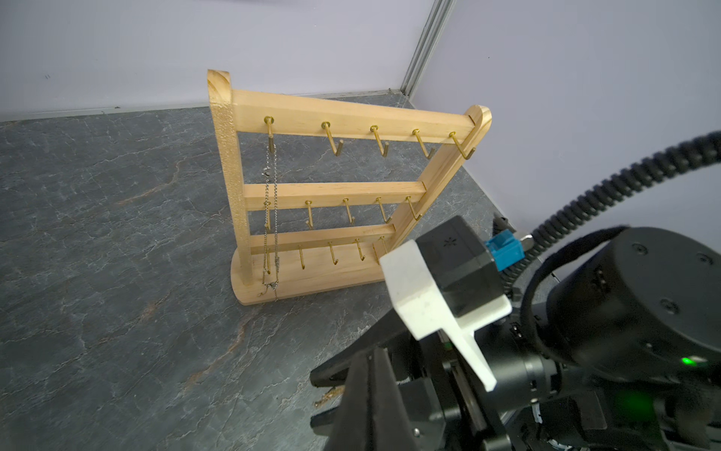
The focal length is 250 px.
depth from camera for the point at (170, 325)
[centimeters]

~31.6 cm

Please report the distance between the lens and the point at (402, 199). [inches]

~12.1 in

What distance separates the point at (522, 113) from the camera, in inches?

~23.3 in

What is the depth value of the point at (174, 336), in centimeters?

~31.1 cm

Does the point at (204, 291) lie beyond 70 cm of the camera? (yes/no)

no

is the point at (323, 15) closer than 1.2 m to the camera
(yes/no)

yes

